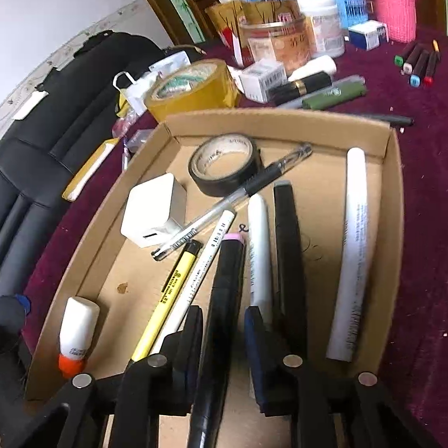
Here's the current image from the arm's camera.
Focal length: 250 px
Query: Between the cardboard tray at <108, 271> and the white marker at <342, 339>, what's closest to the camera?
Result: The white marker.
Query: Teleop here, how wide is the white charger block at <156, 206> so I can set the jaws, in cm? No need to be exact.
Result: 6 centimetres.
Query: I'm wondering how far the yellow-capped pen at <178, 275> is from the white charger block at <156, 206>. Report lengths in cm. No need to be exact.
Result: 6 centimetres.
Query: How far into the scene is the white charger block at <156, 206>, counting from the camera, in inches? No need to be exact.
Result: 7 inches.
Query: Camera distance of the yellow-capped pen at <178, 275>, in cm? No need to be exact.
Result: 16 centimetres.
